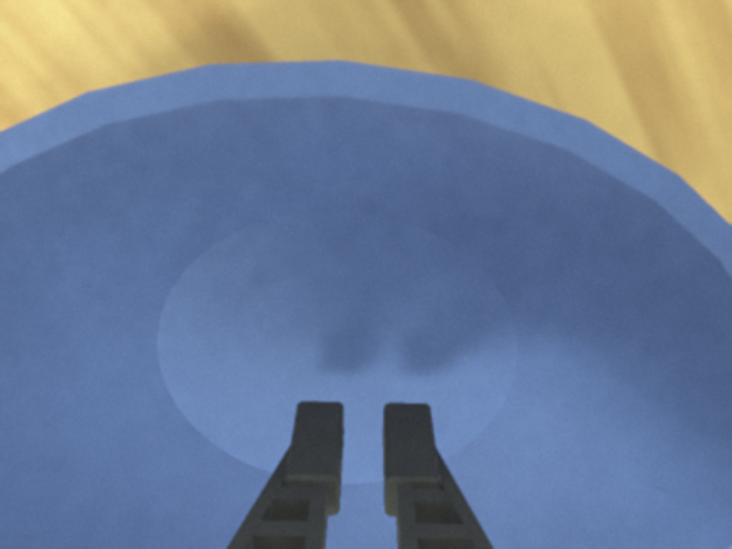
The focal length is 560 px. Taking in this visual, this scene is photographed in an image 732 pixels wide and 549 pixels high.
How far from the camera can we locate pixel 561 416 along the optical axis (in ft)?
0.347

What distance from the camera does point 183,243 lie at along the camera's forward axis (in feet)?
0.296

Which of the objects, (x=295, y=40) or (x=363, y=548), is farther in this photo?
(x=363, y=548)

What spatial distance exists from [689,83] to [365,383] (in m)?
0.074

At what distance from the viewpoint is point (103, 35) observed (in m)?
0.080

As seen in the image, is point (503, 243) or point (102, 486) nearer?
point (503, 243)

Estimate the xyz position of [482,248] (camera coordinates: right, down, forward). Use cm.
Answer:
(1.9, -0.4, 9.1)

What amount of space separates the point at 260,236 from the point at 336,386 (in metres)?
0.035

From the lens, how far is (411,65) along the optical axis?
0.268 ft

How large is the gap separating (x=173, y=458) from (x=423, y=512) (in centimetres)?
6.0

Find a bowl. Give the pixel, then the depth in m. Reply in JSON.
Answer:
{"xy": [358, 295], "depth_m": 0.099}

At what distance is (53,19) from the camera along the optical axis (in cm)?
7.9

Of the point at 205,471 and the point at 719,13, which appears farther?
the point at 205,471

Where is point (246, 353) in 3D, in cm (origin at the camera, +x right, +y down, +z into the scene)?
(-2.2, 1.5, 10.6)

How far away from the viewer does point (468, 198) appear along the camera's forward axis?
3.12 inches

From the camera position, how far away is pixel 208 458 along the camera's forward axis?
119 mm

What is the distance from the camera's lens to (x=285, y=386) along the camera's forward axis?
0.111 meters

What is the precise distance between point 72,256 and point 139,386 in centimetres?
3.6
